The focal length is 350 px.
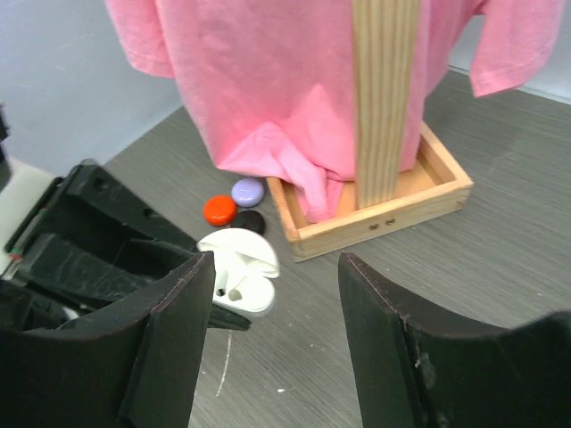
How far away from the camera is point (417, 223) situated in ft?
1.508

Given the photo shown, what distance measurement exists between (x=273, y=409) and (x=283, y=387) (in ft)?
0.078

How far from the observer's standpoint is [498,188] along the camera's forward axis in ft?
1.537

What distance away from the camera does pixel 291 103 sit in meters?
0.491

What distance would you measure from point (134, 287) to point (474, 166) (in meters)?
0.482

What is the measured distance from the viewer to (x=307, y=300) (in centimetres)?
42.7

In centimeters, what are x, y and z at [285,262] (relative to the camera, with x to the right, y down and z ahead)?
(0.7, 5.9, 46.2)

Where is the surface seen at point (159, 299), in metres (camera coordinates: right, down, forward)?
(-0.032, 0.022, 0.093)

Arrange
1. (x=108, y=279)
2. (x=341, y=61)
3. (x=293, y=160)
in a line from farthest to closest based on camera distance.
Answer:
(x=293, y=160), (x=341, y=61), (x=108, y=279)

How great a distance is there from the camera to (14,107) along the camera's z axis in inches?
21.70

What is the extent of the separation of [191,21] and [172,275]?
330mm

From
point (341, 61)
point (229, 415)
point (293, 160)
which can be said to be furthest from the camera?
point (293, 160)

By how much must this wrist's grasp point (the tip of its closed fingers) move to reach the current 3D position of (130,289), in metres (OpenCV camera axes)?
(-0.080, 0.021, 0.041)

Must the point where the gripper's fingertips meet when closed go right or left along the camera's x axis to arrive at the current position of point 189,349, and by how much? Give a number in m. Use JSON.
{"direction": "left", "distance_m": 0.027}

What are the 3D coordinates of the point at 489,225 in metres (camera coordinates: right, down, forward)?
(0.265, 0.009, 0.441)

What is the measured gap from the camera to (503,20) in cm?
32.9

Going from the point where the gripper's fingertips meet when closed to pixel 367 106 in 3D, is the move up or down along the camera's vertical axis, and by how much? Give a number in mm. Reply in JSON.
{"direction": "up", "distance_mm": 115}

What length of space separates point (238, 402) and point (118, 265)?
241mm

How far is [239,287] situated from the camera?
189mm

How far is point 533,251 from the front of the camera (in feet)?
1.349

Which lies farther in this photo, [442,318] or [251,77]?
[251,77]

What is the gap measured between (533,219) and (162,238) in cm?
44.9

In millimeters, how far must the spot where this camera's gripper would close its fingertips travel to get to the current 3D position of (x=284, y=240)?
333

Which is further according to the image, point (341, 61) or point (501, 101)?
point (501, 101)

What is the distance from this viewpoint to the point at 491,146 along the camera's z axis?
51.0cm

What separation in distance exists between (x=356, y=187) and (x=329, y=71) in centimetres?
14.8

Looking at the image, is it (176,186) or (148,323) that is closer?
(148,323)
